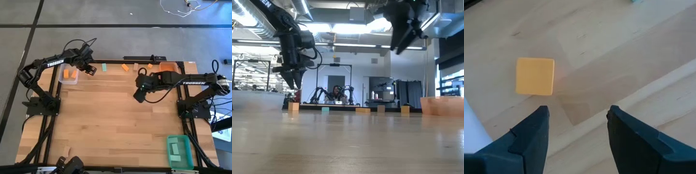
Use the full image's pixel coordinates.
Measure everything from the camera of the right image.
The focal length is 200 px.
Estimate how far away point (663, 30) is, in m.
0.192
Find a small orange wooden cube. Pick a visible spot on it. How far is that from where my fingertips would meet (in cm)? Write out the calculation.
Where the fingertips would meet: at (577, 118), depth: about 11.0 cm
Small orange wooden cube: at (534, 76), depth: about 16.1 cm
Ahead = object depth - fingertip depth = 16.1 - 11.0 = 5.1 cm
Right of the fingertips: about -3.0 cm
Down from the fingertips: about -2.5 cm
Distance = sqrt(ahead^2 + right^2 + down^2) = sqrt(5.1^2 + (-3.0)^2 + (-2.5)^2) = 6.4 cm
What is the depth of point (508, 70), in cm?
18.7
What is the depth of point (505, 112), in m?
0.189
